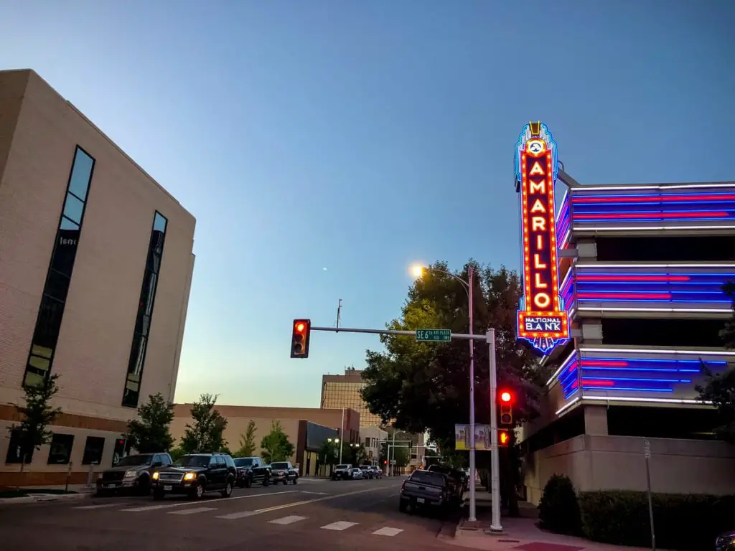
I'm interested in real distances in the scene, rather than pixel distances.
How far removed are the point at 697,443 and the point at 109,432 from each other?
3007 centimetres

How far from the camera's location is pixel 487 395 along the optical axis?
25578mm

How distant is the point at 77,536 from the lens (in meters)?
12.1

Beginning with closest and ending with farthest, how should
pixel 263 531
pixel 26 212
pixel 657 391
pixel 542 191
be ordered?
1. pixel 263 531
2. pixel 657 391
3. pixel 542 191
4. pixel 26 212

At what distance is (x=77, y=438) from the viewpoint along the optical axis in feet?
102

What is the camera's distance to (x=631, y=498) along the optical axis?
54.3ft

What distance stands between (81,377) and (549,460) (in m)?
24.6

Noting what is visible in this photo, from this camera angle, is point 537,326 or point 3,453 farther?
point 3,453

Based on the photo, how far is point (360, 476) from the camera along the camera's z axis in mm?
70812

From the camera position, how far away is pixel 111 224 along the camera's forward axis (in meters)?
34.3

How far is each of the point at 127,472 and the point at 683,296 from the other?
22.5 metres

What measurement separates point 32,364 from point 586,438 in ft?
82.5

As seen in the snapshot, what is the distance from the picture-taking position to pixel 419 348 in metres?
27.6

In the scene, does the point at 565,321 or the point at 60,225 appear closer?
the point at 565,321

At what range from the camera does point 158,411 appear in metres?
34.7

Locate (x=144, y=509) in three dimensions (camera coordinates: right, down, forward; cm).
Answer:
(-691, 727, 1803)

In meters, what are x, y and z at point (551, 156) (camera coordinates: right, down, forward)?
(7.27, -4.72, 22.97)

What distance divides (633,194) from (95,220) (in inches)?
1088

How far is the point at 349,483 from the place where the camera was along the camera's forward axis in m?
52.5

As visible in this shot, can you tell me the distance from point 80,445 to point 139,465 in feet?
29.2

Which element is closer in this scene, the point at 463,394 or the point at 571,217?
the point at 571,217

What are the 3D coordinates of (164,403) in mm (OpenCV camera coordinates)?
(-12542, 7897, 35844)

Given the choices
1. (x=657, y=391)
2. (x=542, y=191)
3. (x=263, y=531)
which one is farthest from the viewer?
(x=542, y=191)
